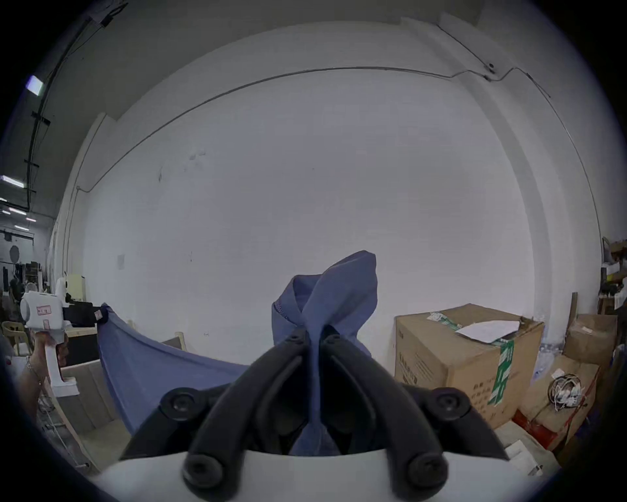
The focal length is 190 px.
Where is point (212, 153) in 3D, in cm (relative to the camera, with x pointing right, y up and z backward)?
(-84.6, 81.8, -125.8)

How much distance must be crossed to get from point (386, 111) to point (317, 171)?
0.75 m

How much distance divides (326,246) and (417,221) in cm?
57.0

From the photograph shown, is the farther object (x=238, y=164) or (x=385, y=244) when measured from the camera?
(x=238, y=164)

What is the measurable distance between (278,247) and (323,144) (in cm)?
75.2

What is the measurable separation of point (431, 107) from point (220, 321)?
2311 millimetres

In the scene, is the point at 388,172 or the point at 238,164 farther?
the point at 238,164

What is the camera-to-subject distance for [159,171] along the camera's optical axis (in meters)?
1.35

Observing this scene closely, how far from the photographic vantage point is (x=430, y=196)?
3.225 feet

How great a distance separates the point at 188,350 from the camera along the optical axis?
1112mm

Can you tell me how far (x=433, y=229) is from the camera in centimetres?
96.5

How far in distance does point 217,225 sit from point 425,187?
140.1 cm

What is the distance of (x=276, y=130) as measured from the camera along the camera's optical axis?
3.883ft

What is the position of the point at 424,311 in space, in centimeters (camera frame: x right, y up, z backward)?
(65.4, -35.5, -93.8)

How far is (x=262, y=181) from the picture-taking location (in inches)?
45.37

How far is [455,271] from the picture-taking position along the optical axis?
922 millimetres

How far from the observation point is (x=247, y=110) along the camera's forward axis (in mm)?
1262

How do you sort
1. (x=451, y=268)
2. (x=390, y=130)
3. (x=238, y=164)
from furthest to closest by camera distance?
1. (x=238, y=164)
2. (x=390, y=130)
3. (x=451, y=268)

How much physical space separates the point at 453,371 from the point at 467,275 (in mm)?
810

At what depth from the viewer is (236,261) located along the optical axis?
112.1 cm

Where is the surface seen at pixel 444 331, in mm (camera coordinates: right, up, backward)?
(569, -349, -628)

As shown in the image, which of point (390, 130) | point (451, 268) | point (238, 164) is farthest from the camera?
point (238, 164)
